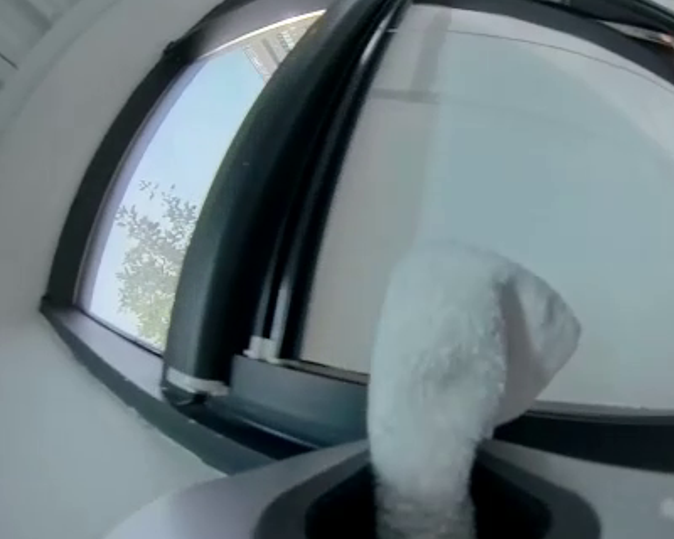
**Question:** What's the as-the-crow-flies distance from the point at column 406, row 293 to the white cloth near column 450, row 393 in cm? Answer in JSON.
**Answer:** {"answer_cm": 3.9}

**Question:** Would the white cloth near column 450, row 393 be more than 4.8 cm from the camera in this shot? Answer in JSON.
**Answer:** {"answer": true}

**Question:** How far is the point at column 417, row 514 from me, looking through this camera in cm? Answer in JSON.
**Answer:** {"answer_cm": 5.9}

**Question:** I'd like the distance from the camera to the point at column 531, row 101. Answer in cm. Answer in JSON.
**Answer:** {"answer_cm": 24.3}

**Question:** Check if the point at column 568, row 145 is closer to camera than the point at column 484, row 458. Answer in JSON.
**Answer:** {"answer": false}

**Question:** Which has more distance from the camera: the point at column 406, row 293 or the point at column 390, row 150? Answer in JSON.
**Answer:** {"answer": "point at column 390, row 150"}

